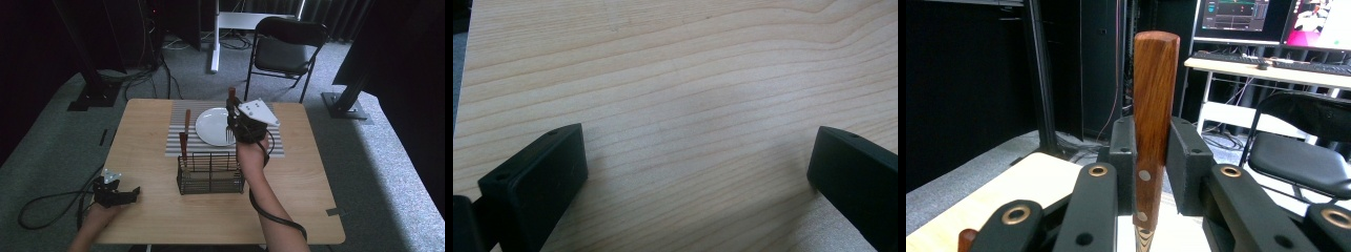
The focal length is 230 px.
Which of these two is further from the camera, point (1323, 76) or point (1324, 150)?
point (1323, 76)

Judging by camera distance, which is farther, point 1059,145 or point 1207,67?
point 1059,145

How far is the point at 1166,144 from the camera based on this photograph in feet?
0.309

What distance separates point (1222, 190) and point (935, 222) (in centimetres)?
56.4

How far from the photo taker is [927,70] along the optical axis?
103.8 centimetres

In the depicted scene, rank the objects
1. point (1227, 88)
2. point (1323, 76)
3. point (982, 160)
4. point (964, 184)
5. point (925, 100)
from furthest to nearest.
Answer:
1. point (1227, 88)
2. point (982, 160)
3. point (964, 184)
4. point (1323, 76)
5. point (925, 100)

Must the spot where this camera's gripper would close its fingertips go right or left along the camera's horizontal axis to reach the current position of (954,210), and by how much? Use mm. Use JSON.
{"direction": "left", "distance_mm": 360}

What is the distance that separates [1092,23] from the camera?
1.449 m

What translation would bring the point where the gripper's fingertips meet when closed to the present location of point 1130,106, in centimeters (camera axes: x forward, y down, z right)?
(184.7, -17.1, 0.8)

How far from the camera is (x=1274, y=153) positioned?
3.360ft

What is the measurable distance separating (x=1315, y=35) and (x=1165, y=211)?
4.886ft

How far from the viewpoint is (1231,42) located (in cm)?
149.6

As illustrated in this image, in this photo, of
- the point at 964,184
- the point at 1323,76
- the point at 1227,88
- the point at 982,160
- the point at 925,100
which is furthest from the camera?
the point at 1227,88

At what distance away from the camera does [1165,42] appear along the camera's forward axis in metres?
0.077

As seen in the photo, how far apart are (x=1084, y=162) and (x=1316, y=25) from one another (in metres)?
1.660

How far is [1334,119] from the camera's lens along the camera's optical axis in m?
0.734

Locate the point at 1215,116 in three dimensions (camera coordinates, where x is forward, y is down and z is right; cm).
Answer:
(174.5, -6.6, 66.6)

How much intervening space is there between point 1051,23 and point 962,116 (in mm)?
717

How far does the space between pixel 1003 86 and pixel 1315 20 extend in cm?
186.1

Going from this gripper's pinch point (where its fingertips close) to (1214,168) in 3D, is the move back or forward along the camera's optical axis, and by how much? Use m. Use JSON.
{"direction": "back", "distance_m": 0.041}

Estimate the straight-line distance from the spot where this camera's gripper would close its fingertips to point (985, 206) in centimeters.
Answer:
50.1

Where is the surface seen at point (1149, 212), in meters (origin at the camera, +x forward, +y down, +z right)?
(0.105, 0.040, 0.010)

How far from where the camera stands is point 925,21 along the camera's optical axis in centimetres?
99.0

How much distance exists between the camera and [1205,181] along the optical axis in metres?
0.073

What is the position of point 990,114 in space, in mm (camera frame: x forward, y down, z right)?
(1361, -65, -826)

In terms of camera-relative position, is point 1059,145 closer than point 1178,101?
No

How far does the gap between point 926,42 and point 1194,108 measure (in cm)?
174.9
